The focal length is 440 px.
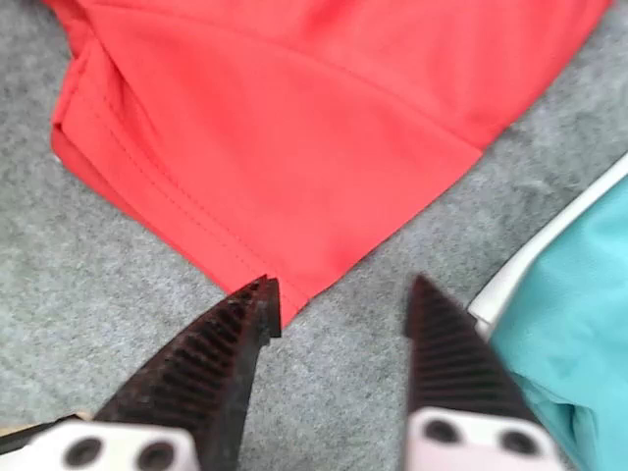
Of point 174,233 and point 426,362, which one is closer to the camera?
point 426,362

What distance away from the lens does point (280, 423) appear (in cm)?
19.2

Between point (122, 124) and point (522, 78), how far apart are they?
0.14m

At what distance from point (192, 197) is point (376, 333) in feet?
0.31

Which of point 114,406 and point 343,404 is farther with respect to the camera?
point 343,404

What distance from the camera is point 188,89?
15.4 centimetres

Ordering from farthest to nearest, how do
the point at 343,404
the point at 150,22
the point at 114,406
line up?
the point at 343,404, the point at 150,22, the point at 114,406

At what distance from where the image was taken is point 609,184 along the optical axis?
6.93 inches

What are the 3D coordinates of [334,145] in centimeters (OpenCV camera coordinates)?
(1.0, -3.1, 16.5)

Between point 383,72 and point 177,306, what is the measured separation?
11.8 cm

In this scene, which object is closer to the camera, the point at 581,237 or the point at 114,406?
the point at 114,406

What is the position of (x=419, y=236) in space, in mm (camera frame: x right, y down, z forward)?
(45, 3, 181)

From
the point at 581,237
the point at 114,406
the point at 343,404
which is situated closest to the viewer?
the point at 114,406

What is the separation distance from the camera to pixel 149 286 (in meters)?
0.17

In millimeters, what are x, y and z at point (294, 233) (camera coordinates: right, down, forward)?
(-5, 1, 170)

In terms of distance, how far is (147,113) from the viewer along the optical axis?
15.4cm

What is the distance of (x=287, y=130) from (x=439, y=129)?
0.06 metres

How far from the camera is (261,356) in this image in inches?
7.23

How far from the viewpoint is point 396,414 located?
0.655 ft

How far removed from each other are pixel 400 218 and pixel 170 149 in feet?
0.29

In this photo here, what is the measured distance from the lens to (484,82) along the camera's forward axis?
16.4cm

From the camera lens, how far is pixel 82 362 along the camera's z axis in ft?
0.58

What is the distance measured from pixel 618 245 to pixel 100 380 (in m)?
0.21
